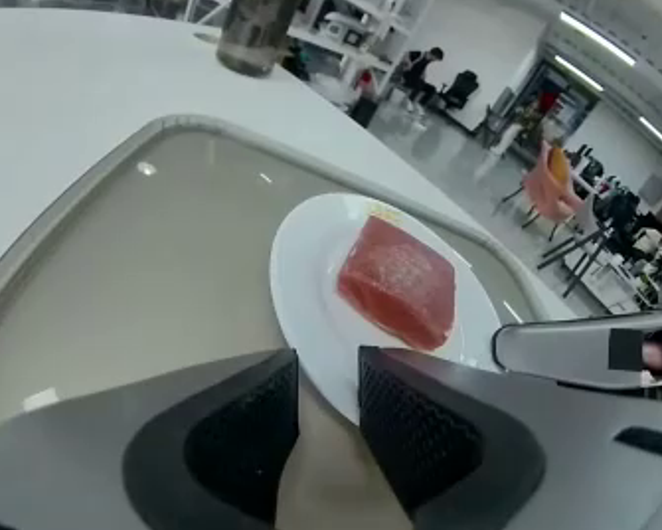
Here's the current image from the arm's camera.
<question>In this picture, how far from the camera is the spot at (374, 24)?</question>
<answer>7.4ft</answer>
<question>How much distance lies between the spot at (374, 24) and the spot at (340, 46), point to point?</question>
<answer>2.2ft</answer>
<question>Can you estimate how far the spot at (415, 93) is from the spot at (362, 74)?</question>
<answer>5.6ft</answer>
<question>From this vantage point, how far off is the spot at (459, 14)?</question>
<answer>12.6ft</answer>
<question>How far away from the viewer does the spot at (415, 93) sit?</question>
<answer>13.5ft</answer>
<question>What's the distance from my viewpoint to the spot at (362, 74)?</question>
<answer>9.4ft</answer>
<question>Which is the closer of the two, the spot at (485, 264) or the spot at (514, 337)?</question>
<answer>the spot at (514, 337)</answer>
